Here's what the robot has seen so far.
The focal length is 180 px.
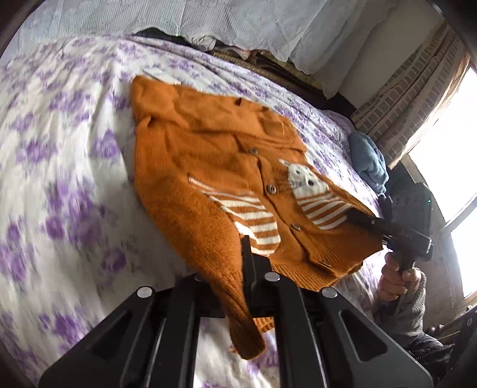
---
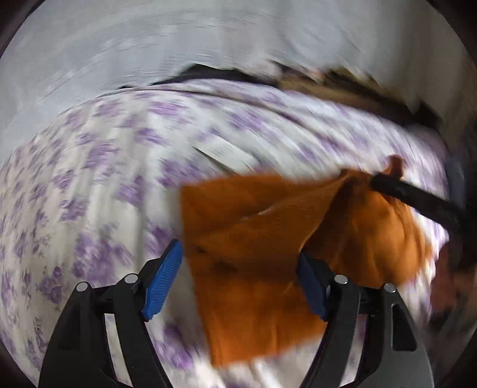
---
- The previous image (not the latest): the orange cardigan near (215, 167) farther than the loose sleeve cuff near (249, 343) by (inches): 5.2
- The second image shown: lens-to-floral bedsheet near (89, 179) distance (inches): 7.7
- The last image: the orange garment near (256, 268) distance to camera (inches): 5.3
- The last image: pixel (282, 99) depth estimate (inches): 12.9
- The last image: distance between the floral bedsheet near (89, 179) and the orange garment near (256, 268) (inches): 9.6
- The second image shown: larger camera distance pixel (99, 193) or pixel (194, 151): pixel (194, 151)
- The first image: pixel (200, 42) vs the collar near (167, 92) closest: collar near (167, 92)
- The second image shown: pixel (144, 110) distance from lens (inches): 11.5
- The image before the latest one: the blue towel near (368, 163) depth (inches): 19.8
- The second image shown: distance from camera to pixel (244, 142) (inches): 11.0
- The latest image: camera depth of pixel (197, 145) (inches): 10.5
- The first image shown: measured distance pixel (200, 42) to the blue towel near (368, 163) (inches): 29.6
